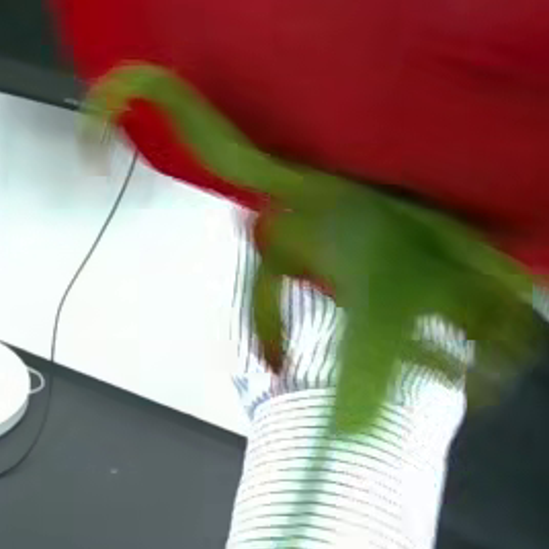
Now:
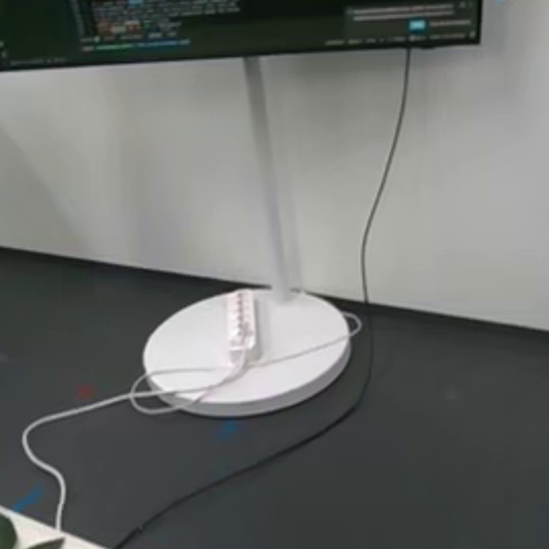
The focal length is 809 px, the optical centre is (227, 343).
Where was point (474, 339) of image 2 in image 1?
[148, 421]
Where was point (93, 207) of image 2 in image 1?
out of view
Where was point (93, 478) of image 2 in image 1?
out of view
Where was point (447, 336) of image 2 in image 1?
[123, 414]
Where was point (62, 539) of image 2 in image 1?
out of view
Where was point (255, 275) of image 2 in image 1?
out of view
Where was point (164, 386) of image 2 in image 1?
out of view
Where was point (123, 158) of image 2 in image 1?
out of view
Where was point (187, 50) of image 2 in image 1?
out of view
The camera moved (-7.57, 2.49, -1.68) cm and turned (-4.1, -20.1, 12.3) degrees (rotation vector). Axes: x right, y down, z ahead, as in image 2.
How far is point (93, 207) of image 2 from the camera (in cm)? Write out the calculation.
In image 1: out of view, so can't triangulate
Depth ~ 258.7 cm
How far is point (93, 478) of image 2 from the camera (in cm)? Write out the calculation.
In image 1: out of view, so can't triangulate
Depth ~ 182.8 cm
